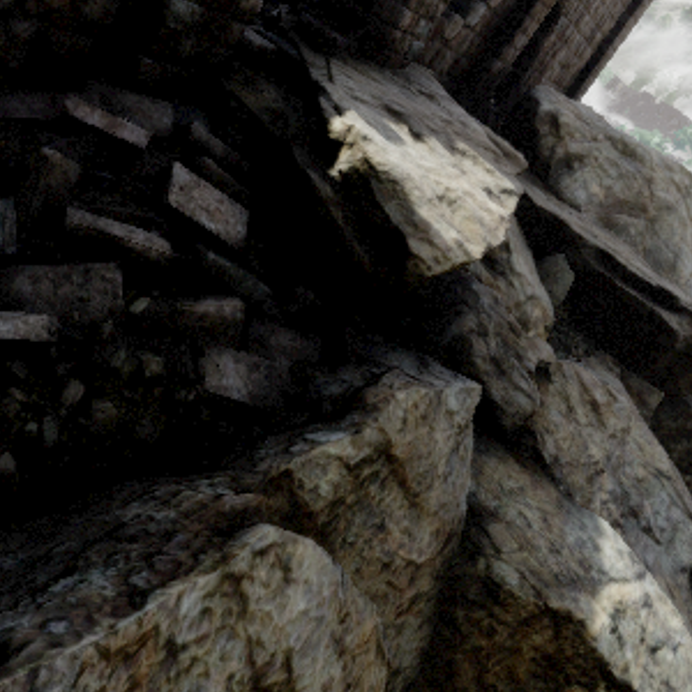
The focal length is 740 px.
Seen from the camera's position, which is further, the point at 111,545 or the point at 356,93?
the point at 356,93

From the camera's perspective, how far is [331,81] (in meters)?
8.93

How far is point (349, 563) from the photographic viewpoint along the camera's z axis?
19.2 feet

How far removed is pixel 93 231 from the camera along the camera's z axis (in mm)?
5183

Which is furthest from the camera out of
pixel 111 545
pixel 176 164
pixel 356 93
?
pixel 356 93

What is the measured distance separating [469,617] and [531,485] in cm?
185

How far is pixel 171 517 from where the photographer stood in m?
4.00

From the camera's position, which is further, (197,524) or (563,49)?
(563,49)

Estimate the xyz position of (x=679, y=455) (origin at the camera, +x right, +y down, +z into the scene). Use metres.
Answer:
(6.86, 2.09, 17.14)

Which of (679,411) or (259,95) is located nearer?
(259,95)

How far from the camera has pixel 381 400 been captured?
5.96 metres

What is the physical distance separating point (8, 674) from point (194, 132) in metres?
5.25

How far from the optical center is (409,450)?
6.22 m

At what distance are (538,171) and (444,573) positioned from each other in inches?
423

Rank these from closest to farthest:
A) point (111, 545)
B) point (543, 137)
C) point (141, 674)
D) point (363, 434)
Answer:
point (141, 674), point (111, 545), point (363, 434), point (543, 137)

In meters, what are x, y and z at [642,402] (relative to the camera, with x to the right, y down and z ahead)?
(5.45, 0.89, 15.04)

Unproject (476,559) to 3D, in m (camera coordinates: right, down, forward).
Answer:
(1.09, 1.80, 7.13)

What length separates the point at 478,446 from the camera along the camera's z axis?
27.6 feet

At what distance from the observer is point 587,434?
9.21 m

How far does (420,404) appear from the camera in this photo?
6.29m

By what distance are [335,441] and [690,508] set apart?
7683 mm

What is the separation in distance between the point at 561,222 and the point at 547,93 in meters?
3.48

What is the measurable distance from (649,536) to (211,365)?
20.5 ft
